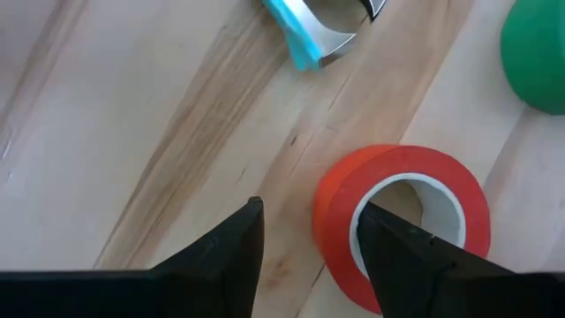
Query: A graduated filter darkens the photo progressively toward its bottom edge. Which of the teal staple remover seen at (319, 44) or the red roll seen at (381, 164) gets darkened more?
[A] the red roll [B] the teal staple remover
Result: [A]
Query: If we cropped this photo down to only its right half, would the red roll seen at (381, 164) still be in it?
[A] yes [B] no
Result: [A]
Query: In a left-right mirrored copy of this photo, which side shows the red roll seen at (381, 164), left or right?
[A] right [B] left
Result: [B]
